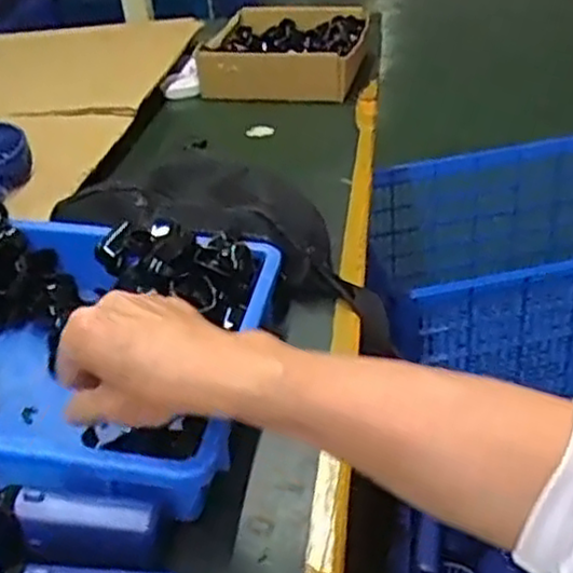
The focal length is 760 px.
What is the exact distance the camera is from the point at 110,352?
415 mm

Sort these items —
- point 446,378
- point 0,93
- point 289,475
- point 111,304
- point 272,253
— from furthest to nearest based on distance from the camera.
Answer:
1. point 0,93
2. point 272,253
3. point 289,475
4. point 111,304
5. point 446,378

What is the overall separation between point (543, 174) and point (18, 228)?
1.197 m

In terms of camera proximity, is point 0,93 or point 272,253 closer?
point 272,253

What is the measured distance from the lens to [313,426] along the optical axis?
39.6cm

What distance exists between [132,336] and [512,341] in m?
1.012

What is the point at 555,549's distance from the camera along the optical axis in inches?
14.15

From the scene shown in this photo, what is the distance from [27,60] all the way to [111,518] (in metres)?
0.994

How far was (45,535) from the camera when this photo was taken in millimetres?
434

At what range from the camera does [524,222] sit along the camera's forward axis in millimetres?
1628

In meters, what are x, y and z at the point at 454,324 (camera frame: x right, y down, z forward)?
(0.276, 0.062, 1.247)

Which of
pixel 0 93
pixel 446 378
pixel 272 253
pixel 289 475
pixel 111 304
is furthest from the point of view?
pixel 0 93

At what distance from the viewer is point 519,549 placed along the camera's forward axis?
371 mm

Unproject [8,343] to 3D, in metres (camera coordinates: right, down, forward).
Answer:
(-0.218, 0.045, 0.598)

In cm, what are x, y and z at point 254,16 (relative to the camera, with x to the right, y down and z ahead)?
(-4.8, -40.0, 111.9)

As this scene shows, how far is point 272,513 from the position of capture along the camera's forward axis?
0.481 metres

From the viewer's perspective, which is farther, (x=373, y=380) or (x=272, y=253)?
(x=272, y=253)

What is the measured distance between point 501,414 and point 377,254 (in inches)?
48.91

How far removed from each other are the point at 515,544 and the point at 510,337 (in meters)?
0.968

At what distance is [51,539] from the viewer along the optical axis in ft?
1.425

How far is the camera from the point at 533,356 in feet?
4.339

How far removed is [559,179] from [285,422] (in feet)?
4.388

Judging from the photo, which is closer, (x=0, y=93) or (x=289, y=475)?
(x=289, y=475)
